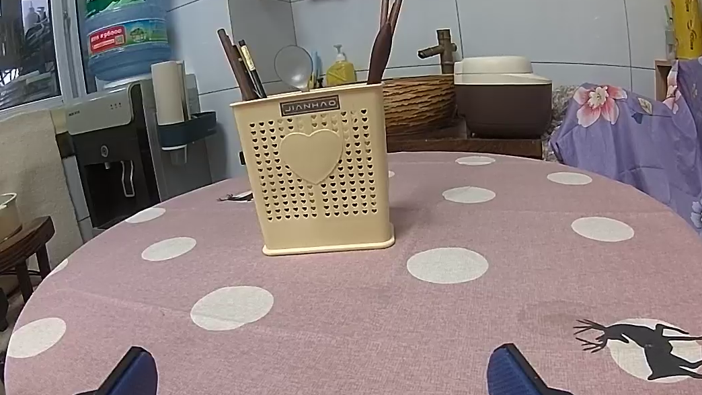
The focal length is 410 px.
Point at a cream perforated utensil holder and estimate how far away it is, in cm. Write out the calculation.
Pixel: (315, 153)
Opposite edges: (306, 91), (320, 251)
Size in pixels = sqrt((320 - 306)^2 + (251 - 91)^2) = 161 px
Real size: about 15.5 cm
Depth = focal length * real size / size in pixels = 410 * 15.5 / 161 = 39.5 cm
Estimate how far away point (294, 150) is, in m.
0.373
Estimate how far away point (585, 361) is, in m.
0.201
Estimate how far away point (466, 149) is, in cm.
89.7
